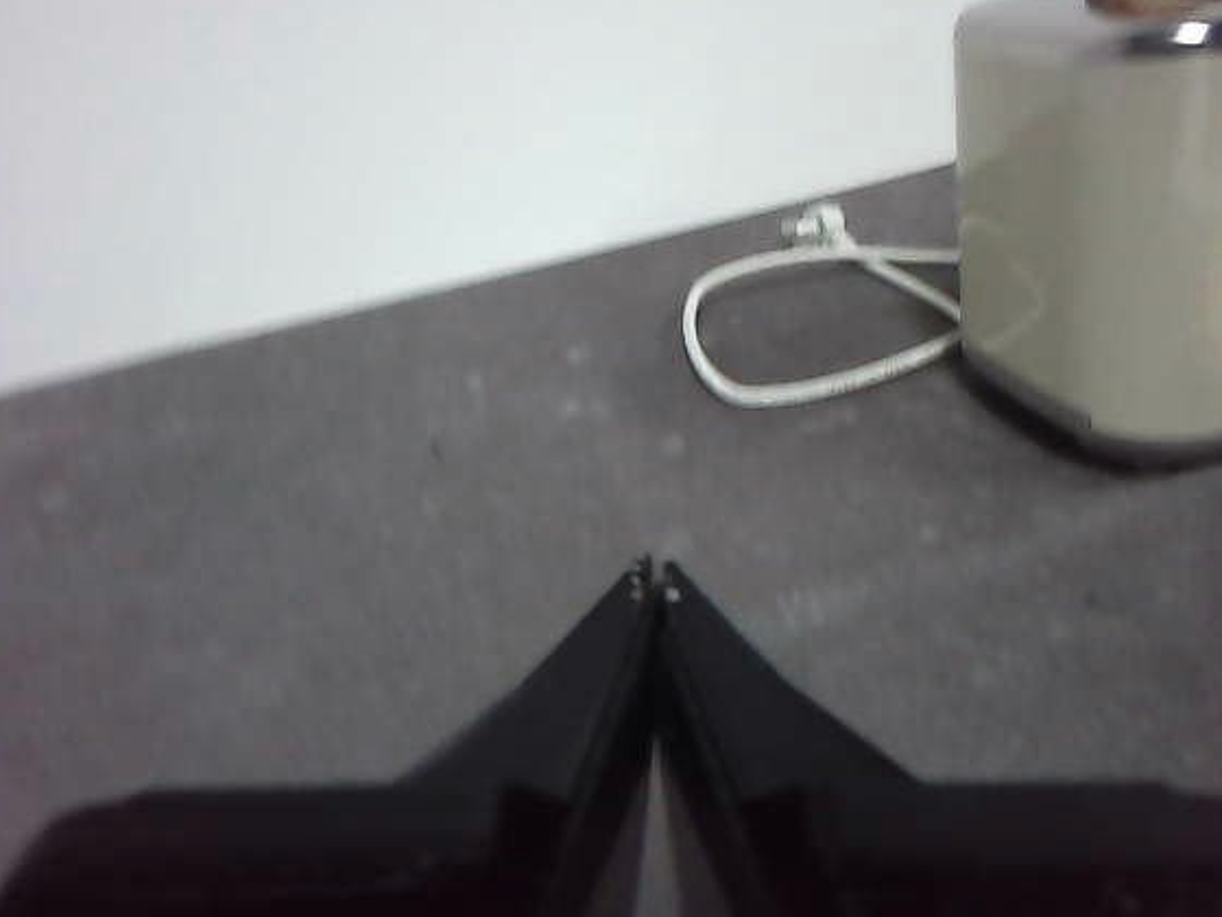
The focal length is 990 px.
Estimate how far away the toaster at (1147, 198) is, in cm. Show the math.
Physical size ≈ 16.7 cm
Opposite edges: (1144, 19), (1152, 460)
Size in pixels = sqrt((1152 - 1144)^2 + (460 - 19)^2) = 441 px
Distance from the camera = focal length * physical size / size in pixels = 990 * 16.7 / 441 = 37.5 cm
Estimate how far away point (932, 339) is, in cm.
55.4
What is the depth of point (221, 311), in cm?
74.5
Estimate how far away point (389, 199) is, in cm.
74.6
